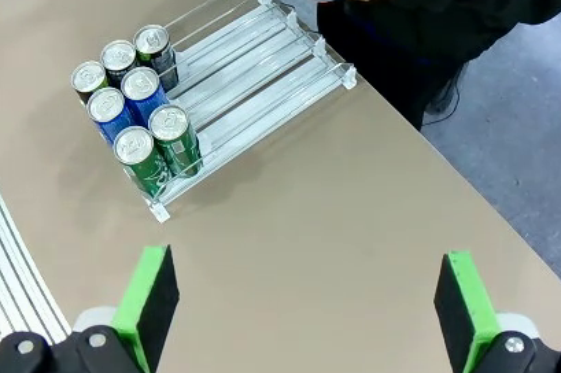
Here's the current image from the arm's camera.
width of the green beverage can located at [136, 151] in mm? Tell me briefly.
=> It's about 44 millimetres across.
